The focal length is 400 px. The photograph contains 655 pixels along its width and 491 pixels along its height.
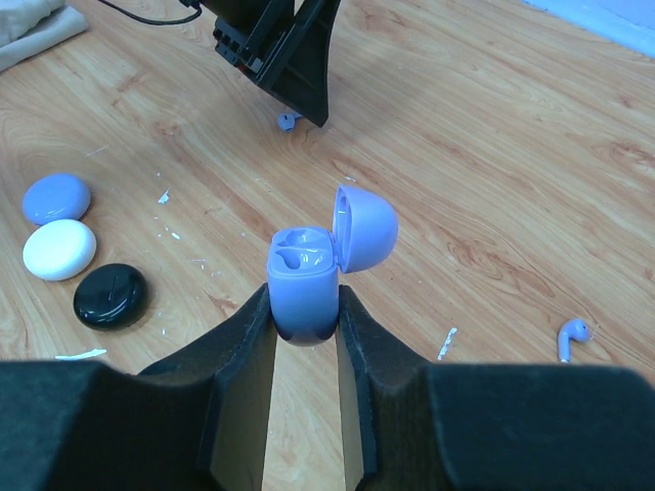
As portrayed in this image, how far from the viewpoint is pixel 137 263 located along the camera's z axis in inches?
12.02

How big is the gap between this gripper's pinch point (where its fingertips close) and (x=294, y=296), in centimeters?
4.0

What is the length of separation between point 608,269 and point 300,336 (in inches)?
11.17

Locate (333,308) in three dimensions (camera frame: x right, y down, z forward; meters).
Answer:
(0.002, 0.019, 0.115)

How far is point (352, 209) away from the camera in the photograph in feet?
0.356

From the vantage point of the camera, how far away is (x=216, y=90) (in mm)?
409

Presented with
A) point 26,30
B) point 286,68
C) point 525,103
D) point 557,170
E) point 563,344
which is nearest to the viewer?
point 563,344

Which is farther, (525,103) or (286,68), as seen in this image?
(525,103)

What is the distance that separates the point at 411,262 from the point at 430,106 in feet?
0.581

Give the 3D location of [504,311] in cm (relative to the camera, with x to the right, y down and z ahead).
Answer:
(12.7, 4.9, 28.1)

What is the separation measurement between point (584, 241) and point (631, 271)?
3.7 cm

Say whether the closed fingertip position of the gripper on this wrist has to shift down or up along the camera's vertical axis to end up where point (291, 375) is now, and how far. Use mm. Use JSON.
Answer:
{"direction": "down", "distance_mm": 68}

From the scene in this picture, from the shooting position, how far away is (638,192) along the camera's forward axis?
332 millimetres

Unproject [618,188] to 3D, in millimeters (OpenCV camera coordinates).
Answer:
(250, -46, 335)

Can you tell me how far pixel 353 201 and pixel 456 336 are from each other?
0.644ft

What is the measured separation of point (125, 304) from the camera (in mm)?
267

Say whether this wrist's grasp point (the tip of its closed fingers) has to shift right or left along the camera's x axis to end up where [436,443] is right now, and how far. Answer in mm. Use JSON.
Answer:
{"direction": "right", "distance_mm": 16}

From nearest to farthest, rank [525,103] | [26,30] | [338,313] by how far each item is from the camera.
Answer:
[338,313] < [525,103] < [26,30]

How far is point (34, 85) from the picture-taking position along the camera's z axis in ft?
1.374

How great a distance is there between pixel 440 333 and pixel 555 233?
0.131m

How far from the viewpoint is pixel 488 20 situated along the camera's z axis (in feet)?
1.530

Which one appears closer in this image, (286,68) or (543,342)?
(543,342)

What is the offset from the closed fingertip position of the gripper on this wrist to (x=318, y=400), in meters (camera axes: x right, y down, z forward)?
(0.003, 0.081, 0.103)

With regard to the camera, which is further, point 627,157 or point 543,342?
point 627,157

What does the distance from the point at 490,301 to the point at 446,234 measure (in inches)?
2.40

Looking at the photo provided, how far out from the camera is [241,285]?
294 mm

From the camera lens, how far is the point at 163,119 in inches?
15.29
